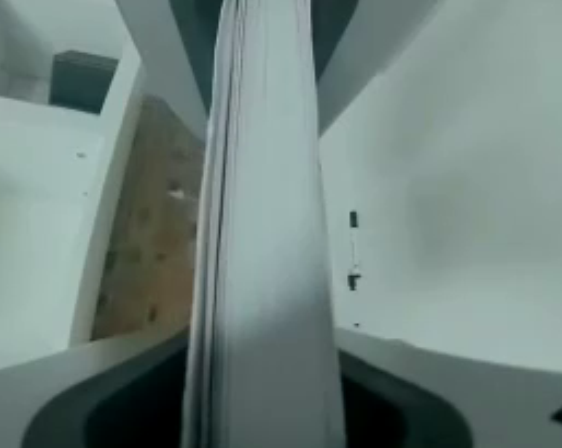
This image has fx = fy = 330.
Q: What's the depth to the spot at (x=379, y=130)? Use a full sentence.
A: The estimated depth of the spot at (x=379, y=130) from the camera is 27.6 in.
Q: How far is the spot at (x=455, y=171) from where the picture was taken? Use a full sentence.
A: From the viewpoint of this photo, the spot at (x=455, y=171) is 20.4 in away.
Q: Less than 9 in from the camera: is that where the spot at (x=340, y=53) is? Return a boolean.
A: true
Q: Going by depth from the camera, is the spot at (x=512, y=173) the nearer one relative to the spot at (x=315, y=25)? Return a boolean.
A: false
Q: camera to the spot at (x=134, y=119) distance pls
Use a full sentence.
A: The camera's distance to the spot at (x=134, y=119) comes out to 22.8 in.
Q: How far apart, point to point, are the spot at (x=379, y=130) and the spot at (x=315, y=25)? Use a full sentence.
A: As the crow flies, the spot at (x=379, y=130) to the spot at (x=315, y=25) is 26.0 in.
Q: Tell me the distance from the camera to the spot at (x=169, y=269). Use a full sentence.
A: Along the camera's viewing axis, the spot at (x=169, y=269) is 25.2 in out.
